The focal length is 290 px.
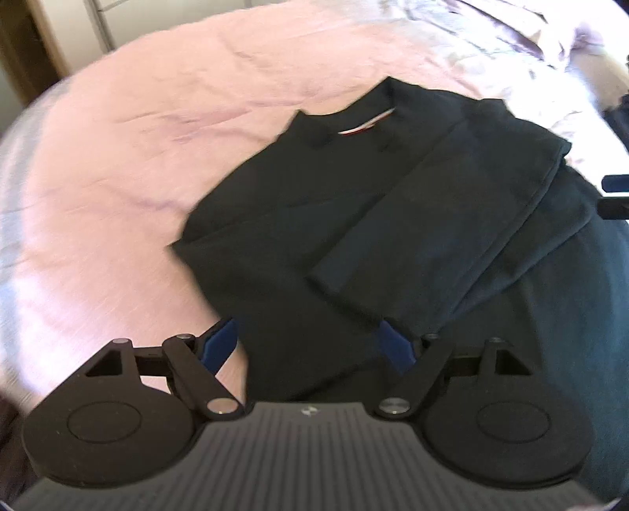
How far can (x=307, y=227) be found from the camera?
10.29 inches

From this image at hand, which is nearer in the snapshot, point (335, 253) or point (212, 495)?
point (212, 495)

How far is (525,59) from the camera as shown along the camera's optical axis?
0.498 metres

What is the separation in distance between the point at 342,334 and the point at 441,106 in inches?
12.86

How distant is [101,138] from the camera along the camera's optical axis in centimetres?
38.8

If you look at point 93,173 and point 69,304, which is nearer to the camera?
point 69,304

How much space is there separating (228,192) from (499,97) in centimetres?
49.3

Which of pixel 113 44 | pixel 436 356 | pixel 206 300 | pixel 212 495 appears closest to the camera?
pixel 212 495

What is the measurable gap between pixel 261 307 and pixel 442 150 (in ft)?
0.831

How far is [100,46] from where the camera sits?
108.3 cm

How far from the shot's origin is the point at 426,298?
0.220 metres

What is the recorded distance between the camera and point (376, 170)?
29.3 centimetres

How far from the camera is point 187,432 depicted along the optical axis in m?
0.050

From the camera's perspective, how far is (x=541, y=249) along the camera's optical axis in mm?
231

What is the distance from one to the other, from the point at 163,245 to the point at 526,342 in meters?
0.349

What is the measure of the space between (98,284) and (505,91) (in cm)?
70.9

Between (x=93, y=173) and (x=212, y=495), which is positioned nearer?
(x=212, y=495)

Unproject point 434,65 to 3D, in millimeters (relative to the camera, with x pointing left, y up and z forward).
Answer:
(-240, 374, 454)

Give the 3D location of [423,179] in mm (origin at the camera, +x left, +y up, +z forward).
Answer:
(-113, 78, 276)

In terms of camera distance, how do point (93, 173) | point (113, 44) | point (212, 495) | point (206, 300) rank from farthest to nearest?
point (113, 44) → point (93, 173) → point (206, 300) → point (212, 495)

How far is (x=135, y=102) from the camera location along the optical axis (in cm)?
43.8

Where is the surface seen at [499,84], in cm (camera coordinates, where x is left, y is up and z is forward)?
(-37.0, 34.0, 42.6)
